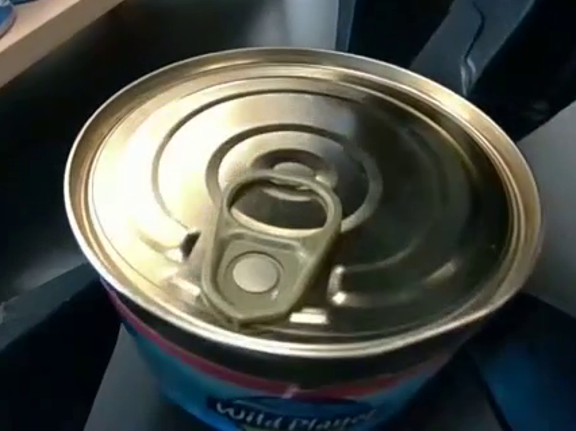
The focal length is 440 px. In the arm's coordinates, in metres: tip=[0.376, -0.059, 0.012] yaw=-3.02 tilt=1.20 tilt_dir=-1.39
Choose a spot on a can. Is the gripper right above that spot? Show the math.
Can: pixel (302, 227)
Going straight down, the gripper lands at: (290, 268)
Error right in the picture ≈ 0.005 m
Error up in the picture ≈ -0.016 m, ignoring height (the point only appears above the landing spot because of the viewpoint)
Picture right, in the arm's axes = (cos(yaw), sin(yaw)) = (cos(-3.02), sin(-3.02)) = (-0.993, -0.121)
Picture up, in the arm's axes = (-sin(yaw), cos(yaw)) = (0.121, -0.993)
Move = error right * picture right + error up * picture up = 0.005 * (-0.993, -0.121) + (-0.016) * (0.121, -0.993) = (-0.007, 0.015) m
Goal = tip + move = (0.376, -0.059) + (-0.007, 0.015) = (0.369, -0.044) m
Length of the move = sqrt((-0.007)^2 + 0.015^2) = 0.017 m
Lined up (within 0.02 m)? 0.017 < 0.02, so yes
